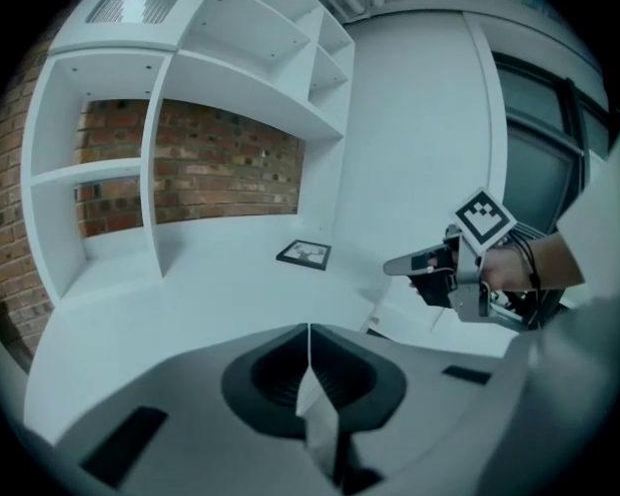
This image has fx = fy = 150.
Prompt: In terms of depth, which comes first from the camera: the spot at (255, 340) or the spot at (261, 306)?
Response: The spot at (255, 340), by the look of it.

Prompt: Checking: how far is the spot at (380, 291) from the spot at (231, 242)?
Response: Around 511 mm.

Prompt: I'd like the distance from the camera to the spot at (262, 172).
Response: Somewhere near 709 mm.

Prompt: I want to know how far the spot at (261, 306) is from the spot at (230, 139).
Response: Around 682 mm.

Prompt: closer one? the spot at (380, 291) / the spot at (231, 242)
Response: The spot at (380, 291) is in front.

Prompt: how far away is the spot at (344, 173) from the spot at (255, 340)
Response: It's about 808 mm.

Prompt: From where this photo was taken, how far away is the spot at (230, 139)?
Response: Somewhere near 528 mm.

